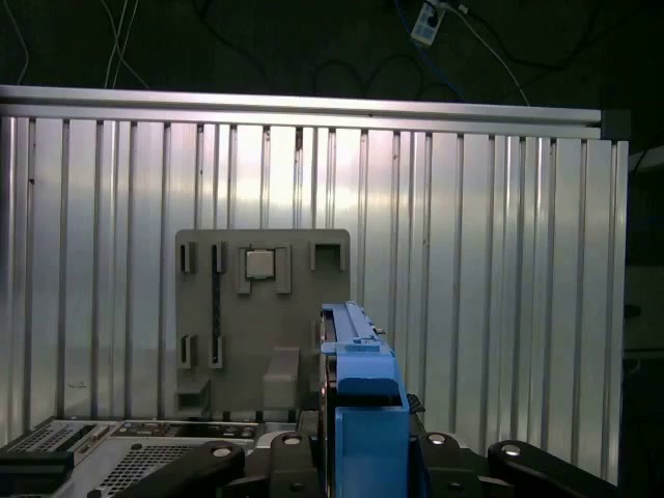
Input: Please give distance of the blue side rails at (359, 395) from the spot at (48, 479). Tell me briefly.
Output: approx 14.3 inches
Input: Ranking the spot at (48, 479) and the blue side rails at (359, 395) by distance from the camera, which comes out farther? Tell me briefly.
Output: It's the spot at (48, 479).
Input: How far is the spot at (37, 19) located from the spot at (564, 465)? Tell me briefly.
Output: It comes to 69.1 inches.
Input: Which sits closer to the camera, the spot at (500, 81) or the spot at (564, 465), in this frame? Tell me briefly.
Output: The spot at (564, 465), it seems.
